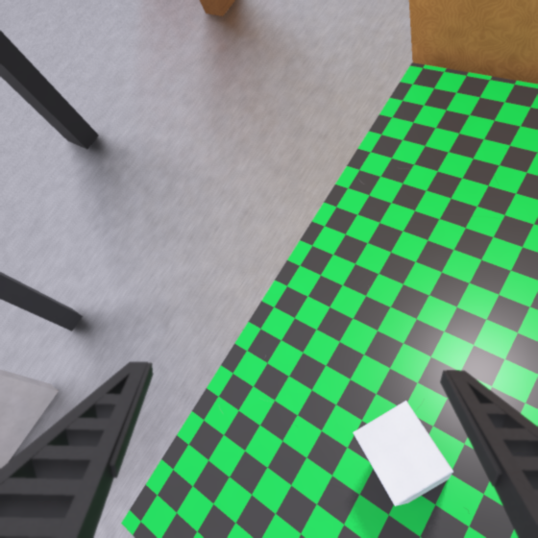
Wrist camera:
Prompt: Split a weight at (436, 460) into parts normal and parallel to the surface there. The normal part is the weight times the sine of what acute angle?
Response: 90°

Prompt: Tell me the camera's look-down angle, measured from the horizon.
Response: 58°

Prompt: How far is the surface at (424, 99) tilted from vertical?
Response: 90°

